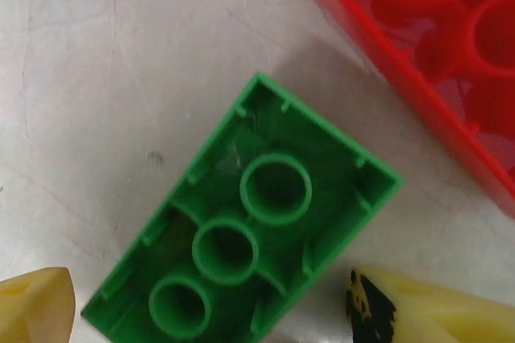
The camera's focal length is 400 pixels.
Operator: Splitting the photo into two halves along a vertical line through the gripper, is the red brick at pixel <454, 23> missing from the right or left part?
Robot: left
Operator: Treated as a south-up map, would the red brick at pixel <454, 23> lie to the north of the upturned green brick at pixel <239, 227>?
Robot: no
Operator: Which is horizontally closer to the right edge of the image, the red brick at pixel <454, 23> or the upturned green brick at pixel <239, 227>?
Robot: the red brick
